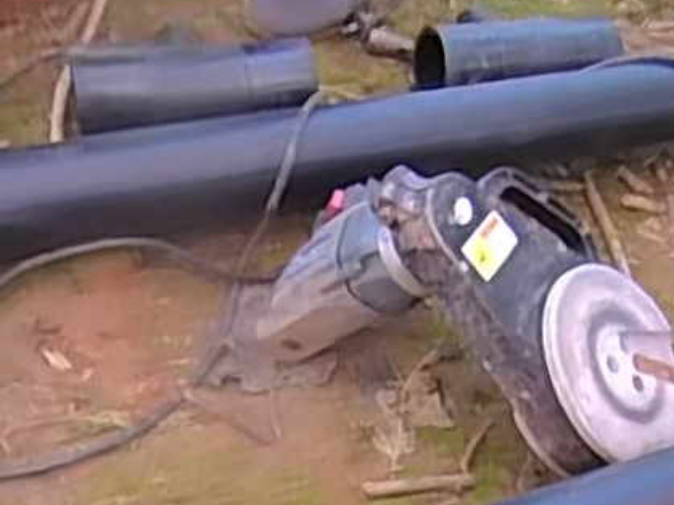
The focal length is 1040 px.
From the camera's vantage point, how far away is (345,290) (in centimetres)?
81.4

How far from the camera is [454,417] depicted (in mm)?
868

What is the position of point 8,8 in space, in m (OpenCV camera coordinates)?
(-0.337, -0.251, 1.124)

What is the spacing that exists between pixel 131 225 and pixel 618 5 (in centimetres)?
78.8

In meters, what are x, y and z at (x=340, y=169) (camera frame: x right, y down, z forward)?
(0.004, -0.076, 0.968)

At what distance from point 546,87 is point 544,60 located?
11.5cm

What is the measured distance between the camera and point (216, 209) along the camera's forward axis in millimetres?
935

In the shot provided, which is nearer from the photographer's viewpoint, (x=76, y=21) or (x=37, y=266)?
(x=37, y=266)

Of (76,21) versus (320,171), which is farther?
(76,21)

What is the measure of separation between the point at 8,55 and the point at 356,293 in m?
0.518

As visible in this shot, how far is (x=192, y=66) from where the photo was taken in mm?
1000

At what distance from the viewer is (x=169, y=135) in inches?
36.34

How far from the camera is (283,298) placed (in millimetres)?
868

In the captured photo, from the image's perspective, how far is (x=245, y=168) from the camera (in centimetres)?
92.3

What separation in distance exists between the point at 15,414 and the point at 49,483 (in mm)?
68

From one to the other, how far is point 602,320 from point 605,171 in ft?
1.218

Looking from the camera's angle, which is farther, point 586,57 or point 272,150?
point 586,57

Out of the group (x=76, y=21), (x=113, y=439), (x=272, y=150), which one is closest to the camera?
(x=113, y=439)

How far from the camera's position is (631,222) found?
1082 mm

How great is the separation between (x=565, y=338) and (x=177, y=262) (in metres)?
0.370

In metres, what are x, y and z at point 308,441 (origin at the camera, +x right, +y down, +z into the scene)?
(-0.023, 0.154, 0.840)

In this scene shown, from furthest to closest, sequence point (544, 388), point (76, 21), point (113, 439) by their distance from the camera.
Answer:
point (76, 21), point (113, 439), point (544, 388)

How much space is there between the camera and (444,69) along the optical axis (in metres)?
1.102
